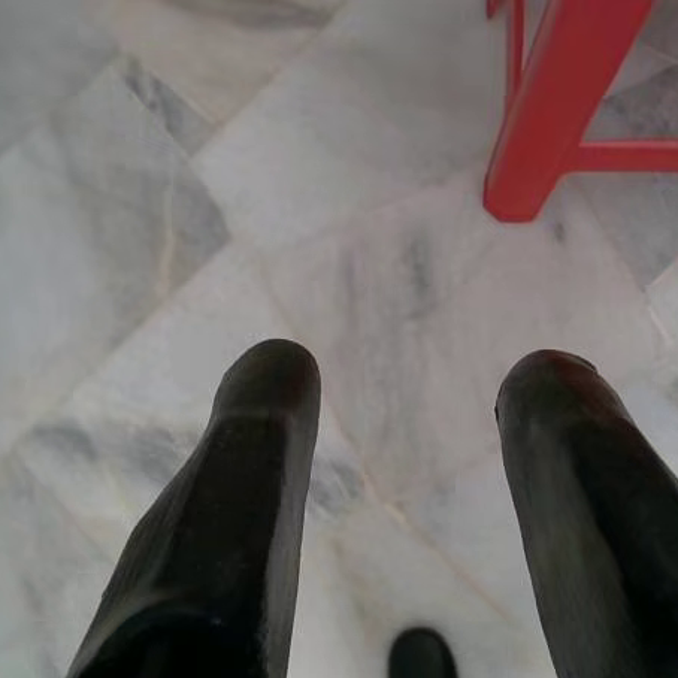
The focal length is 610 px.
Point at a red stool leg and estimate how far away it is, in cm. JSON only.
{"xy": [584, 36], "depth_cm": 46.3}
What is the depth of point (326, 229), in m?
0.73
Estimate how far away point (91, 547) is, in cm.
67.3
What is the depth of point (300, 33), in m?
0.83
